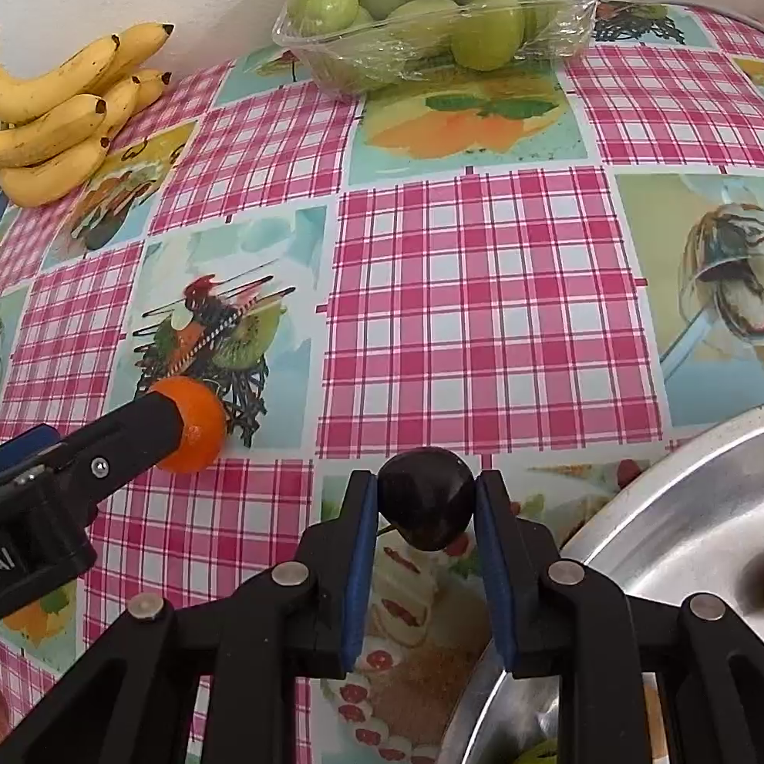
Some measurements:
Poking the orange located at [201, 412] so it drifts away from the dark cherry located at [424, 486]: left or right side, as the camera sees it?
right
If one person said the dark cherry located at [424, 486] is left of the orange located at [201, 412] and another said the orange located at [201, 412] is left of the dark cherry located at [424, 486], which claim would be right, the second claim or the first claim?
the second claim
